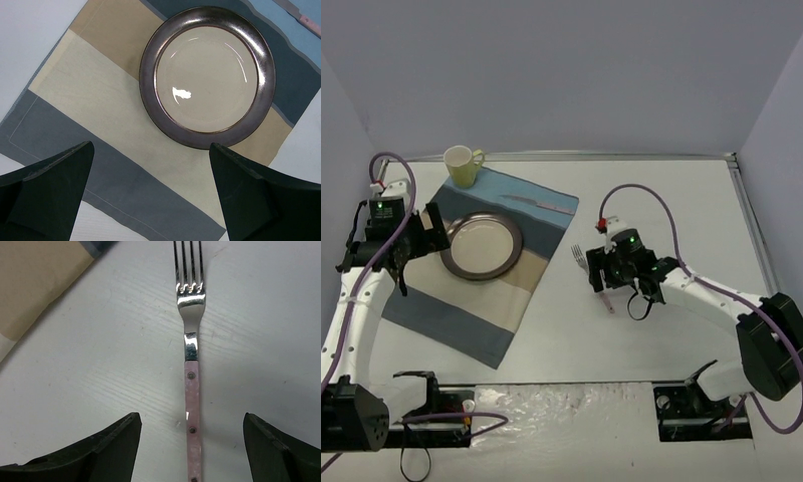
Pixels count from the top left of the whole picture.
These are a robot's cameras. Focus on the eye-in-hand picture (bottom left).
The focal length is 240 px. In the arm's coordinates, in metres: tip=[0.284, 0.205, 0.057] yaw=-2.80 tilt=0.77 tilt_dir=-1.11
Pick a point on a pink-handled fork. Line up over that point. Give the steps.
Pink-handled fork: at (193, 391)
Where the gripper would land: (199, 403)
Gap right in the image ~ -0.006 m
Gap up in the image ~ 0.011 m
Image right, in the arm's axes = (cos(yaw), sin(yaw)) = (cos(-2.80), sin(-2.80)) = (-0.942, -0.335)
Image up, in the arm's axes = (-sin(yaw), cos(yaw)) = (0.335, -0.942)
Move = gap right * image right + gap up * image up = -0.006 * (-0.942, -0.335) + 0.011 * (0.335, -0.942) = (0.009, -0.008) m
Goal = tip + move = (0.284, 0.205) + (0.009, -0.008) = (0.293, 0.197) m
Distance to move = sqrt(0.009**2 + (-0.008)**2) = 0.012 m
Lined up to begin with (within 0.02 m)? 0.012 < 0.02, so yes
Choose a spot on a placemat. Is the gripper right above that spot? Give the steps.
Placemat: at (36, 277)
Where the gripper would land: (199, 403)
Gap right in the image ~ -0.139 m
Gap up in the image ~ 0.110 m
Image right, in the arm's axes = (cos(yaw), sin(yaw)) = (cos(-2.80), sin(-2.80)) = (-0.942, -0.335)
Image up, in the arm's axes = (-sin(yaw), cos(yaw)) = (0.335, -0.942)
Move = gap right * image right + gap up * image up = -0.139 * (-0.942, -0.335) + 0.110 * (0.335, -0.942) = (0.168, -0.057) m
Goal = tip + move = (0.284, 0.205) + (0.168, -0.057) = (0.452, 0.148) m
Distance to move = sqrt(0.168**2 + (-0.057)**2) = 0.177 m
Lined up (within 0.02 m)? 0.177 >= 0.02, so no
